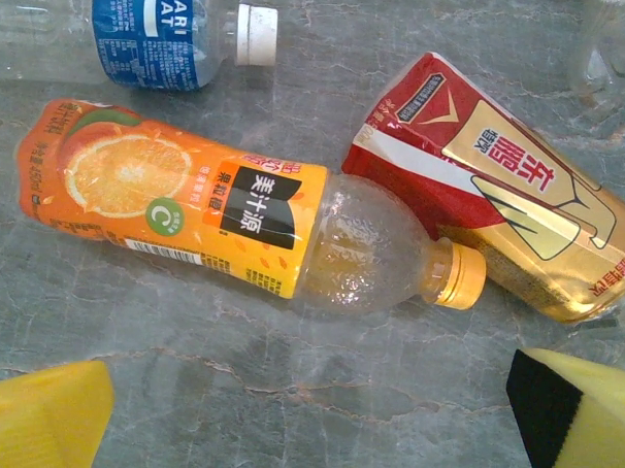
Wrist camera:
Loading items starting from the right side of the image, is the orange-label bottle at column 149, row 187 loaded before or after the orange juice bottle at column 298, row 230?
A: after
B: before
A
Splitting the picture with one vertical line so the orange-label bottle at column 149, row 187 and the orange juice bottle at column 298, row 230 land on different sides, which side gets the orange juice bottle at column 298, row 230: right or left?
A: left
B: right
B
